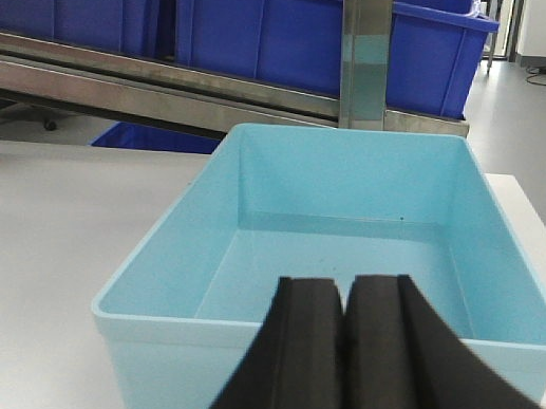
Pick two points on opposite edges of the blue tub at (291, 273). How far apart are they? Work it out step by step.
True size ~ 25.9 cm
Opposite edges: (98, 294), (527, 248)
Apparent size = sqrt((527 - 98)**2 + (294 - 248)**2) = 431 px
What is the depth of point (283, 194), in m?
0.567
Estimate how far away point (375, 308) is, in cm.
9.9
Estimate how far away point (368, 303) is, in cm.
10.0
